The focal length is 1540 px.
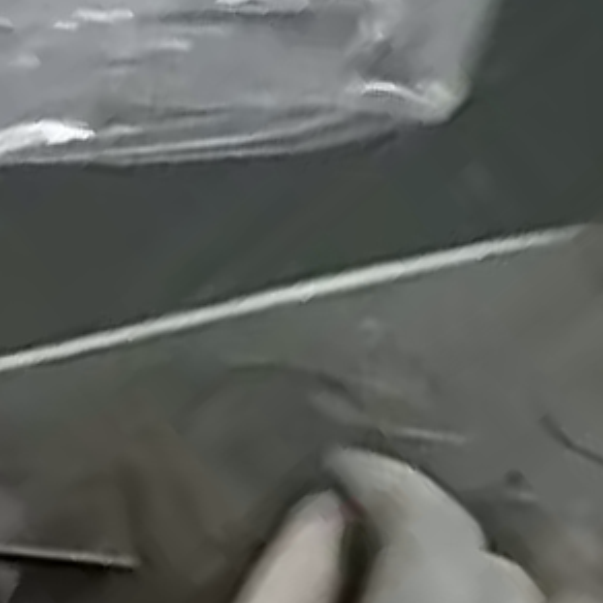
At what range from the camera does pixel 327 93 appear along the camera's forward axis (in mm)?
439

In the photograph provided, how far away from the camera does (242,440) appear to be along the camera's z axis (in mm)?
349

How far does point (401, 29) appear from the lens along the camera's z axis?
0.432m

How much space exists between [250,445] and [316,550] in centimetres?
4.9

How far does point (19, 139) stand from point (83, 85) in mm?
23

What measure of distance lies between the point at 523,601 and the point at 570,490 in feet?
0.160

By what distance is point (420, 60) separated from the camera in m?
0.438

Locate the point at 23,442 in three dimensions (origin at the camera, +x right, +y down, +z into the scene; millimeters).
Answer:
(-62, 31, 342)

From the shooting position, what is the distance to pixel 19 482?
1.087 ft

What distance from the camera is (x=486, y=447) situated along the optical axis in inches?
13.86

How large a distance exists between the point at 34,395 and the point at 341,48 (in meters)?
0.140

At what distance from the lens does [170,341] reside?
1.180 ft

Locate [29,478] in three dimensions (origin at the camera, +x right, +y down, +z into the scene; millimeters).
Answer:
(-59, 38, 333)

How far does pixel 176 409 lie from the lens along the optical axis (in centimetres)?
35.0

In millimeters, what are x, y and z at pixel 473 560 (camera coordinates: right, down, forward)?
(34, 50, 299)

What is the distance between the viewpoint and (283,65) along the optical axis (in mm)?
431

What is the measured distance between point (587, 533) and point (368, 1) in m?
0.160
